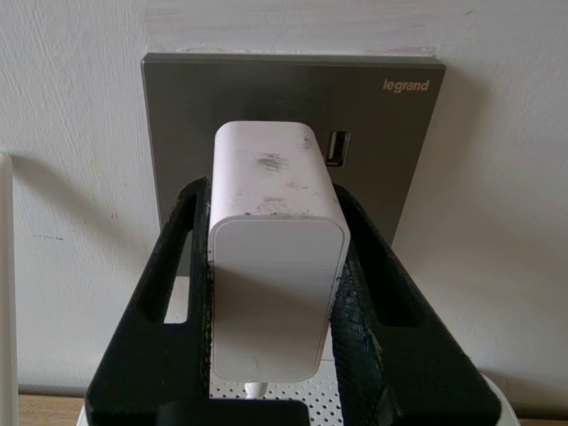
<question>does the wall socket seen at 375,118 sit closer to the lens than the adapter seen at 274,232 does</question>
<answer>No.</answer>
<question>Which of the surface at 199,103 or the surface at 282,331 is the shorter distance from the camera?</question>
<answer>When the surface at 199,103 and the surface at 282,331 are compared by distance to the camera, the closer is the surface at 282,331.</answer>
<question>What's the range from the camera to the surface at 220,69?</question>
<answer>The surface at 220,69 is at a depth of 0.127 meters.</answer>
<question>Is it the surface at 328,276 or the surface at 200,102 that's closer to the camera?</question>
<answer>Comparing how far the surface at 328,276 and the surface at 200,102 are from the camera, the nearer is the surface at 328,276.</answer>
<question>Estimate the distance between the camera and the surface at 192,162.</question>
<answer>The camera sees the surface at 192,162 at a depth of 0.145 meters.</answer>
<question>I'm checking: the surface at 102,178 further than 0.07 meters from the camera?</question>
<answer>Yes.</answer>
